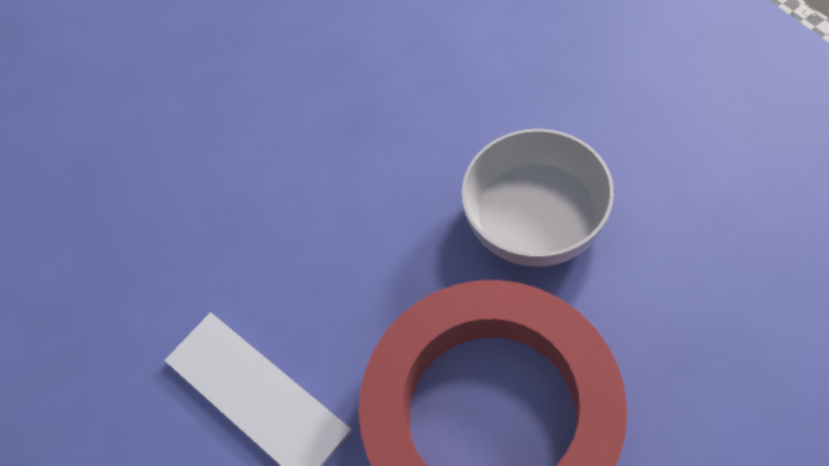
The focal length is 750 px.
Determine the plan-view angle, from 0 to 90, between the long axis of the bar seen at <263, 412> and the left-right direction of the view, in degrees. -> Approx. 39 deg
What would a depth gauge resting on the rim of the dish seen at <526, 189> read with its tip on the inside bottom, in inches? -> Approx. 0.8 inches
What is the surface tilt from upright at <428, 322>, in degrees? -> Approx. 90 deg
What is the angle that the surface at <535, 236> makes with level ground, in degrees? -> Approx. 0 deg
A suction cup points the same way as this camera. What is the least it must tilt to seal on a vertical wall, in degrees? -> Approx. 60 deg
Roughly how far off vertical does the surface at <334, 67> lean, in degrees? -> Approx. 90 deg
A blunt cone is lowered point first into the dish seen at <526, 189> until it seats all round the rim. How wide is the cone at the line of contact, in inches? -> Approx. 2.7 inches
